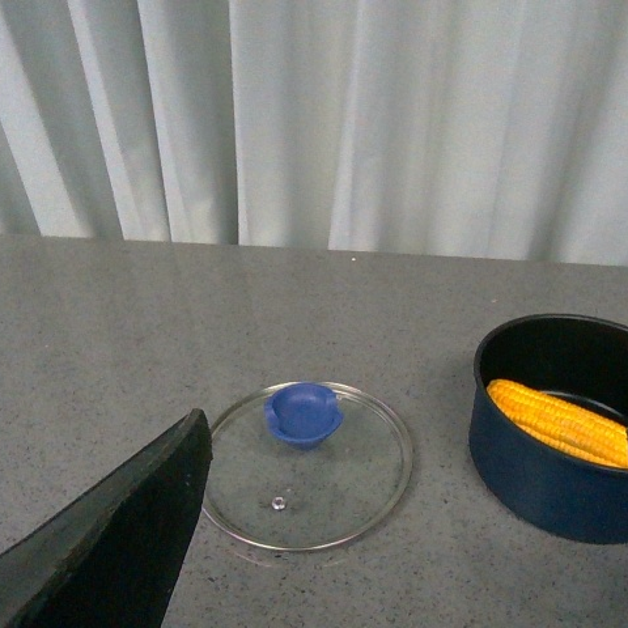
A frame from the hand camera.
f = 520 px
the corn at (584,435) camera depth	36.4 centimetres
the corn at (584,435) side relative to gripper (left/right)	right
up-down alignment to the corn at (584,435), tool frame	18.1 centimetres down
